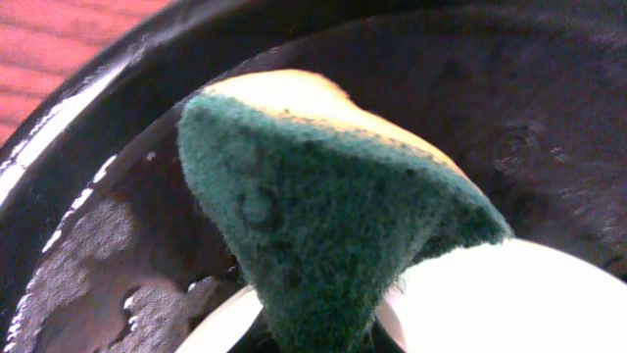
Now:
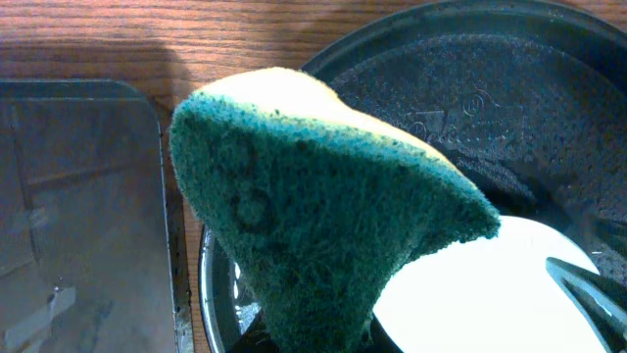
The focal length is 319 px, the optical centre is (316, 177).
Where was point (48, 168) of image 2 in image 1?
out of view
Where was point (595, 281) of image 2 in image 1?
out of view
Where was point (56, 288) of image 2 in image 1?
out of view
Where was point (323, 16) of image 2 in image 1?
out of view
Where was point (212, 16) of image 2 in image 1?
out of view
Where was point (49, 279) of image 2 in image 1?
out of view
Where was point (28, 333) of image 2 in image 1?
out of view
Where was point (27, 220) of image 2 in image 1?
out of view
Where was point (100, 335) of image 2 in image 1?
out of view
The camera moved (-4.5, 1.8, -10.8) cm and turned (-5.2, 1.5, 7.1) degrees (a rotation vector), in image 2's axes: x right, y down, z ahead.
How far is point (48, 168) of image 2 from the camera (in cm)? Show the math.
In image 1: out of view, so can't triangulate
Depth ≈ 20.3 cm
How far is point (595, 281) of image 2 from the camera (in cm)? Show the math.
In image 1: out of view, so can't triangulate
Depth ≈ 17.0 cm
